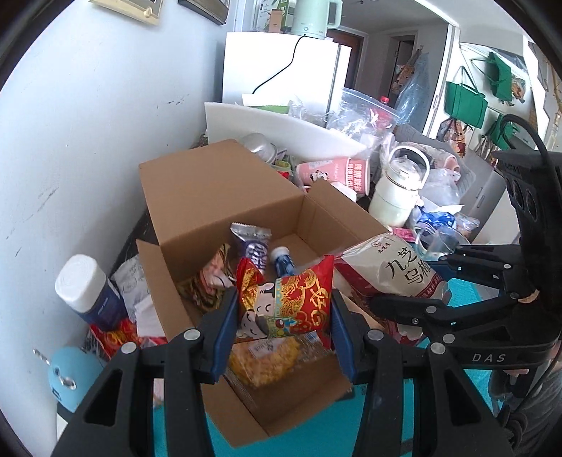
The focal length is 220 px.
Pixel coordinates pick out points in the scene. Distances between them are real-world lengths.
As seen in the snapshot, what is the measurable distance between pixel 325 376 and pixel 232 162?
379 millimetres

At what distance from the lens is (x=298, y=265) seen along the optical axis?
0.348 m

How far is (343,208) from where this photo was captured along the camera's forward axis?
1.007ft

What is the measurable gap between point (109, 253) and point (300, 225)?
361 millimetres

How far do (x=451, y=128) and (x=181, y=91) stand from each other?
6.593ft

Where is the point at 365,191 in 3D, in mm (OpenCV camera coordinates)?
(190, -84, 465)

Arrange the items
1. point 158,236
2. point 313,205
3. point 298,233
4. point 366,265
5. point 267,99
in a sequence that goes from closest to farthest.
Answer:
point 366,265 → point 158,236 → point 313,205 → point 298,233 → point 267,99

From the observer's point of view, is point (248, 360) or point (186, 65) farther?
point (186, 65)

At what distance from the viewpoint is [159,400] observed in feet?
0.533

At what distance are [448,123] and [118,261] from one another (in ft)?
7.460

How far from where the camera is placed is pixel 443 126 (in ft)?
4.539

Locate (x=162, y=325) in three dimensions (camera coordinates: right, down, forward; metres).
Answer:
(-0.092, 0.074, 0.141)

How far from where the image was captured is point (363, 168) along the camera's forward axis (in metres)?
0.446

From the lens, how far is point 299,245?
384mm

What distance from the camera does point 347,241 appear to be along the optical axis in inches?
12.11

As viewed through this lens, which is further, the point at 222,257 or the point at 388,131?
the point at 388,131

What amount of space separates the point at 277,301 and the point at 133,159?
0.456 m

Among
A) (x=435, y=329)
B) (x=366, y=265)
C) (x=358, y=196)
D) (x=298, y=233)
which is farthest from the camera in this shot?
(x=358, y=196)

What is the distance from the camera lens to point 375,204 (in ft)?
1.506

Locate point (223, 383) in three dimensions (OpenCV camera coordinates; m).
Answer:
(-0.046, 0.123, 0.138)

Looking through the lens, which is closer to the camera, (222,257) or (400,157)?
(222,257)

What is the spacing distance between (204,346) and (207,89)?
3.260 ft

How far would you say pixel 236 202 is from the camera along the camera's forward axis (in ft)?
1.000
